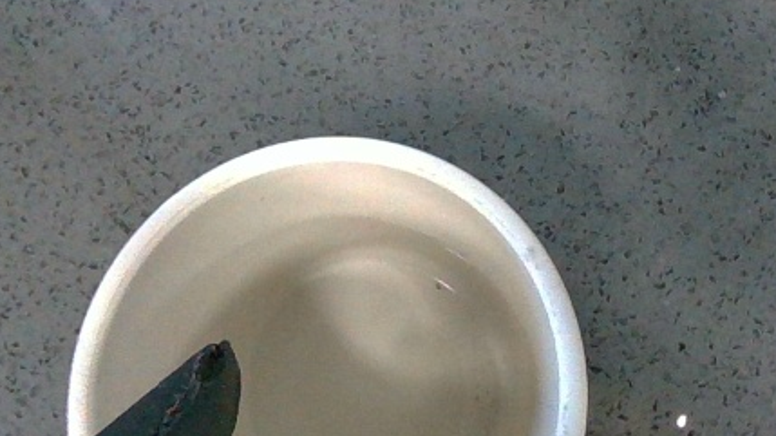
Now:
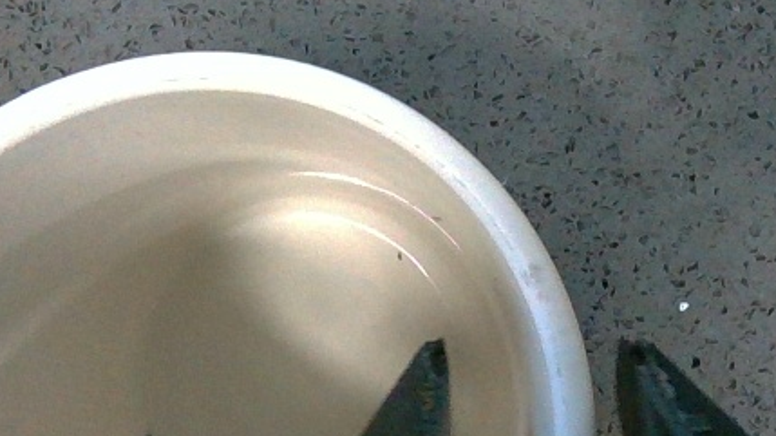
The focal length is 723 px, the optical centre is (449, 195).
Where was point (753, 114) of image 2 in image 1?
[701, 148]
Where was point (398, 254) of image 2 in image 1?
[437, 285]
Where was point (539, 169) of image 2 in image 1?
[539, 208]
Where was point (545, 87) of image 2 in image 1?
[536, 146]
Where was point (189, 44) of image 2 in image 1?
[260, 143]
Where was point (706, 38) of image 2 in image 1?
[657, 94]
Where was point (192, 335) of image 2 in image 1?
[285, 363]
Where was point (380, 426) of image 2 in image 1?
on the gripper
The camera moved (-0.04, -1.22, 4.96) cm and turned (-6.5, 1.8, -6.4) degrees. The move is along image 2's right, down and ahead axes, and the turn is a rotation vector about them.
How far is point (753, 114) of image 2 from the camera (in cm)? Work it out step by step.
Match in image 1: (701, 148)
Lens distortion: small
Without the rotation = (701, 148) rotated by (6.5, -1.8, 6.4) degrees = (687, 93)
Shift in x = 687 - 753 = -66 px
Pixels from centre = 687 - 449 = 238 px
Depth = (focal length * move right - pixels from centre * move ahead) / shift = (723 * (-0.04) - 238 * 4.96) / (-66) = (-28.92 - 1180.48) / (-66) = -1209.4 / (-66) = 18.3 cm
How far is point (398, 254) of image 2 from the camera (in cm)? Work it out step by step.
Match in image 1: (437, 285)
Lens distortion: small
Without the rotation = (437, 285) rotated by (6.5, -1.8, 6.4) degrees = (409, 200)
Shift in y = 200 - 254 = -54 px
Pixels from centre = 200 - 195 = 5 px
Depth = (focal length * move down - pixels from centre * move ahead) / shift = (723 * (-1.22) - 5 * 4.96) / (-54) = (-882.06 - 24.8) / (-54) = -906.86 / (-54) = 16.8 cm
